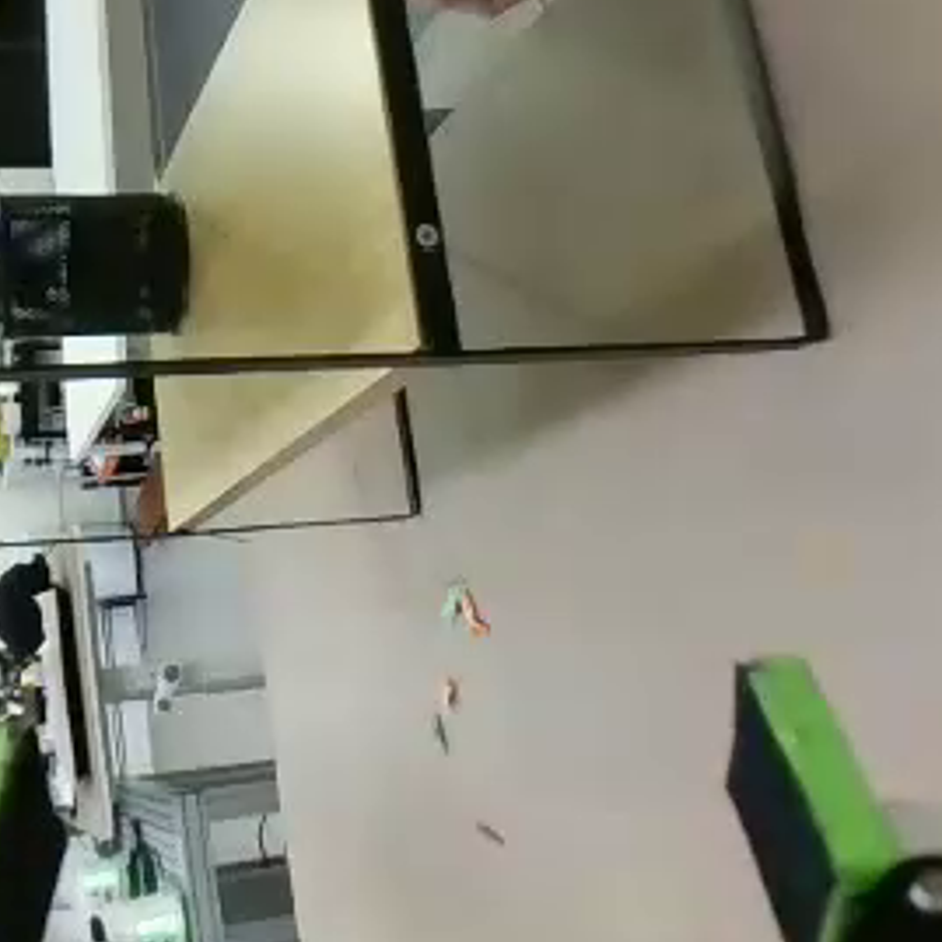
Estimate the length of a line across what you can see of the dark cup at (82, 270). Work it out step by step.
Real span ~ 7.5 cm
Opposite edges: (82, 197), (82, 334)
Apparent span = 334 - 197 = 137 px
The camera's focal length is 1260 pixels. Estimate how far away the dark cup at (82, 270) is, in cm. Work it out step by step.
Distance from the camera = focal length * real span / apparent span = 1260 * 7.5 / 137 = 69.0 cm
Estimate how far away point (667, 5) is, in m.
0.53
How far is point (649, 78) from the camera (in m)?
0.54
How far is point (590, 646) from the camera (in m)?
0.61
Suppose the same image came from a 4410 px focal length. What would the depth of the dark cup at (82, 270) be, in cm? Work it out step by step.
Distance from the camera = focal length * real span / apparent span = 4410 * 7.5 / 137 = 241.4 cm
